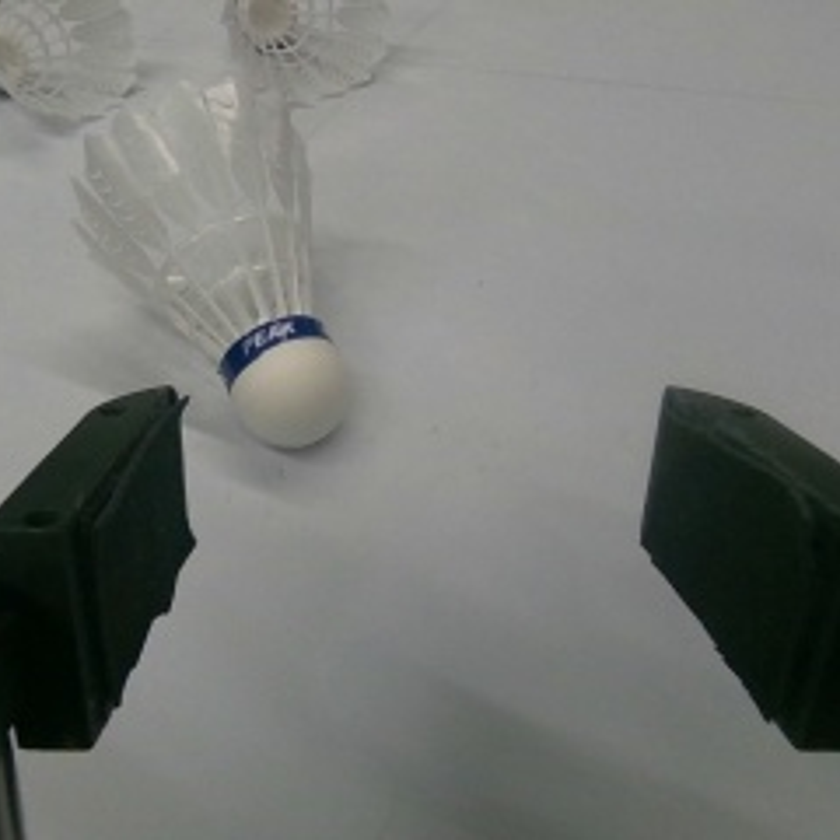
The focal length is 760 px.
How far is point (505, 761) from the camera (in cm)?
12.3
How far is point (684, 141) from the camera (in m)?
0.240
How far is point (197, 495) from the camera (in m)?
0.167
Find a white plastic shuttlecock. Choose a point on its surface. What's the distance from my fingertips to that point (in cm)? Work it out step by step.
Where the fingertips would meet: at (416, 464), depth ≈ 11.2 cm
White plastic shuttlecock: at (194, 183), depth ≈ 16.8 cm
Ahead = object depth - fingertip depth = 16.8 - 11.2 = 5.6 cm
Right of the fingertips ≈ -4.5 cm
Down from the fingertips ≈ -5.9 cm
Distance = √(ahead² + right² + down²) = √(5.6² + (-4.5)² + (-5.9)²) = 9.3 cm
